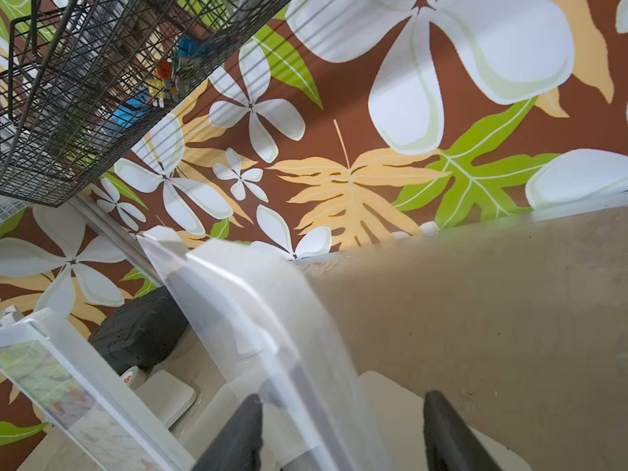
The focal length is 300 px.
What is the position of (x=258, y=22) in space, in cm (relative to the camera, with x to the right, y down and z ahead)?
(-3.9, -14.4, 22.4)

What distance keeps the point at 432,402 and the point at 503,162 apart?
306 mm

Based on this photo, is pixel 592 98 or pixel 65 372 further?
pixel 592 98

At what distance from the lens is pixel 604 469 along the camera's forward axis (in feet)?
0.49

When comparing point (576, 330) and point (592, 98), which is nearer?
point (576, 330)

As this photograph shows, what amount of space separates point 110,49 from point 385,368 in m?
0.48

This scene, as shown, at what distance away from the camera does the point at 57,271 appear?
730mm

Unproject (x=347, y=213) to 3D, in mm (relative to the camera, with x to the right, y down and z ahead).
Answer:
(54, -31, 454)

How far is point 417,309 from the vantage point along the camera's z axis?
30.4 centimetres

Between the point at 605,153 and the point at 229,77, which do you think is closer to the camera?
the point at 605,153

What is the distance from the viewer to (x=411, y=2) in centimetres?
26.0

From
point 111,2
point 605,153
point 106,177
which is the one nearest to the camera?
point 605,153

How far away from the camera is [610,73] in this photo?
22.8 centimetres

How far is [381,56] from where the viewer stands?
29.8 centimetres

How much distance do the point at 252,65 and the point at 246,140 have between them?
0.343ft

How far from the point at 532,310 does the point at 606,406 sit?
0.250 ft

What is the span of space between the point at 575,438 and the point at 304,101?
0.37 m

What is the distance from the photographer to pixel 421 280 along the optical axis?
32.8 centimetres

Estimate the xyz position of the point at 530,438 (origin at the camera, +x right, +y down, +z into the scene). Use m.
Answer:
(0.138, 0.121, 0.178)

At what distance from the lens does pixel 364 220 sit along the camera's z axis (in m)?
0.45

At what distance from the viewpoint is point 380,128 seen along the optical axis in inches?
13.65

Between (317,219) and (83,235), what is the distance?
625mm

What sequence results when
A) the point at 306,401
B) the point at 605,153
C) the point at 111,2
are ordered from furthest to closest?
the point at 111,2 → the point at 605,153 → the point at 306,401
